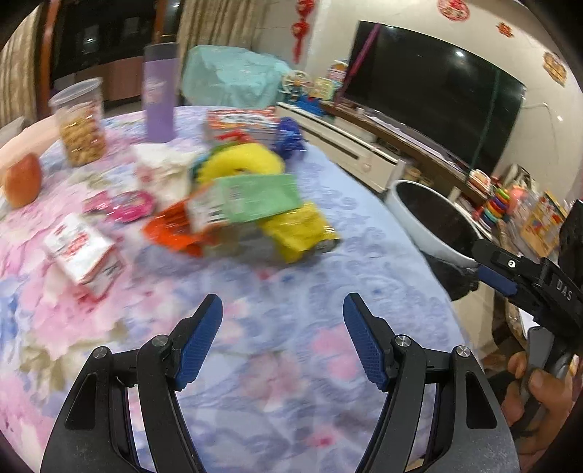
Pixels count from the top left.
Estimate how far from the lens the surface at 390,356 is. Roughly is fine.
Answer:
Maybe 7 cm.
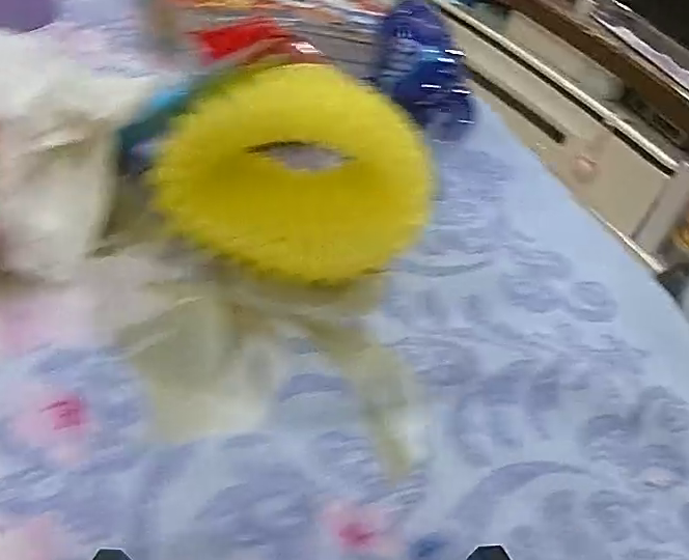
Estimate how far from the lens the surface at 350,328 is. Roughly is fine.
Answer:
Maybe 21 cm.
